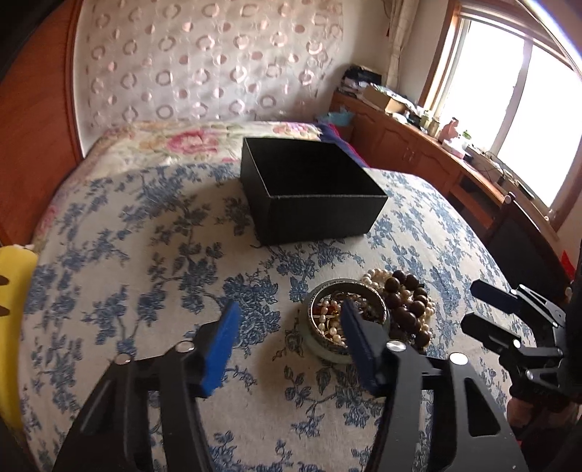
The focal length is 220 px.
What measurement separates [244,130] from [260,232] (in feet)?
3.73

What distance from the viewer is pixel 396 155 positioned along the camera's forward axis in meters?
1.41

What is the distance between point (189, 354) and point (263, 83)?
7.049ft

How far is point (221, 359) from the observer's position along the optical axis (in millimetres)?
80

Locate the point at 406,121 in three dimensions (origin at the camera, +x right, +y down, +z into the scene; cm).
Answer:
(88.5, -96.3, 135.4)

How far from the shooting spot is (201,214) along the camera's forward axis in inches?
8.74

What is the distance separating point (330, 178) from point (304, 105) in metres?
2.01

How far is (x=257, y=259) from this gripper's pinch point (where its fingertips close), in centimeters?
7.7

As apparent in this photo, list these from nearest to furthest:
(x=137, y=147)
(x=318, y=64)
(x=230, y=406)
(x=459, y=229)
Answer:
(x=230, y=406)
(x=459, y=229)
(x=137, y=147)
(x=318, y=64)

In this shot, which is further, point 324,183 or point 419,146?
point 419,146

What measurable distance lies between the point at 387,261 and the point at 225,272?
16.9 cm

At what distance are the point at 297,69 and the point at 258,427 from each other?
2247 millimetres

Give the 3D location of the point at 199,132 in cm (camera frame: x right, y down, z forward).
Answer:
(-49.2, -61.5, 101.7)

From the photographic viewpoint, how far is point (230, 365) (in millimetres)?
133

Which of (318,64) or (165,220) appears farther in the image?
(318,64)

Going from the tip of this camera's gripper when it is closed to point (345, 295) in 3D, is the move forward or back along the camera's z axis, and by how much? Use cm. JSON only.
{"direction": "forward", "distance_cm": 4.4}

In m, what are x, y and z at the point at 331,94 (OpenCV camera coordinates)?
(0.406, -1.536, 1.838)

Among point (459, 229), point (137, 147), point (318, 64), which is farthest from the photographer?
point (318, 64)

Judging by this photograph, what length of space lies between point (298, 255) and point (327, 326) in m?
0.08

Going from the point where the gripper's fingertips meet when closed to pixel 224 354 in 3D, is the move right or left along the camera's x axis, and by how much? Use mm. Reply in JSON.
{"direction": "left", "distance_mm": 27}

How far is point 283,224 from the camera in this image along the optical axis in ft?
0.63

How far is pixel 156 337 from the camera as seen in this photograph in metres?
0.13

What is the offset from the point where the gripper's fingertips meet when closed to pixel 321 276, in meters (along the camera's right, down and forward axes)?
(0.027, -0.008, 0.069)

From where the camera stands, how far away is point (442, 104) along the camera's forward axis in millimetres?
1329

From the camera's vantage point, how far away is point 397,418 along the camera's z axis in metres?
0.04

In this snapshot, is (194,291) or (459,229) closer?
(194,291)

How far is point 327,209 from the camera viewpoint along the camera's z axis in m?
0.20
